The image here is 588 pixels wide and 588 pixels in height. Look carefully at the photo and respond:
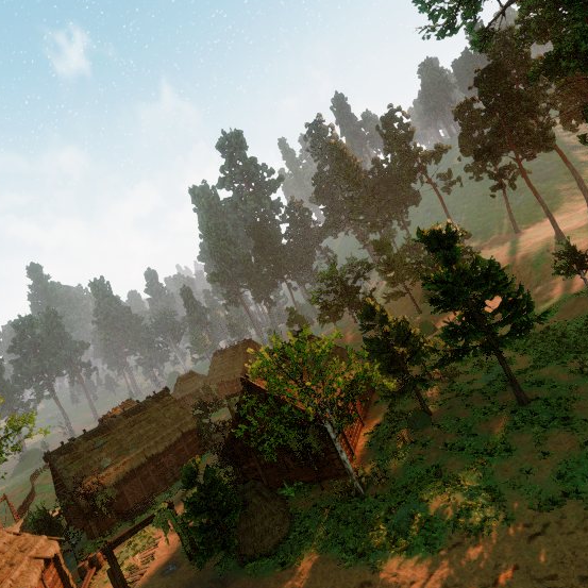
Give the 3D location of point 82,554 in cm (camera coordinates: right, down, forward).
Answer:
(-1686, 2071, 2802)

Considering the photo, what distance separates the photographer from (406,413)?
25.7 m

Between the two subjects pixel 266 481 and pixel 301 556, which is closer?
pixel 301 556

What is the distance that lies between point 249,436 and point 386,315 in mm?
12919

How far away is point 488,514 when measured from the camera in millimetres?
14830

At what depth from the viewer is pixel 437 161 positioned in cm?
6173

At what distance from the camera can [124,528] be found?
28.9 meters

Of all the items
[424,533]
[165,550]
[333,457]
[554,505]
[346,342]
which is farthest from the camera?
[346,342]

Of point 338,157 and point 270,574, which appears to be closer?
point 270,574

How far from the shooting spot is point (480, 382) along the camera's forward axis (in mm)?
25528

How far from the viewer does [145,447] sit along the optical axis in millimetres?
34672

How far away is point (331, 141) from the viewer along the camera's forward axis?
7153 cm

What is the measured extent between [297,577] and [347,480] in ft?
16.9

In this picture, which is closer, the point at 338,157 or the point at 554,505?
the point at 554,505

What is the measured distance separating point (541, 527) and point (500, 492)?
2.28 m

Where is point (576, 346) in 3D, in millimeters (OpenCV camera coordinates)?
(18420, 3355, 22280)

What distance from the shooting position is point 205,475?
18284mm

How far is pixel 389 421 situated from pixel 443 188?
5120 centimetres

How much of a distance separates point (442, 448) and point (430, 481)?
8.34 feet

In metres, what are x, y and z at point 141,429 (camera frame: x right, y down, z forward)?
(-16.01, 14.16, 36.48)

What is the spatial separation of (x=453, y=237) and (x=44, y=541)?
3196 centimetres

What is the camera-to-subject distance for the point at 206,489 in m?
18.3

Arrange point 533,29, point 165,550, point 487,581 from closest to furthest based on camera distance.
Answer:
point 487,581 → point 165,550 → point 533,29
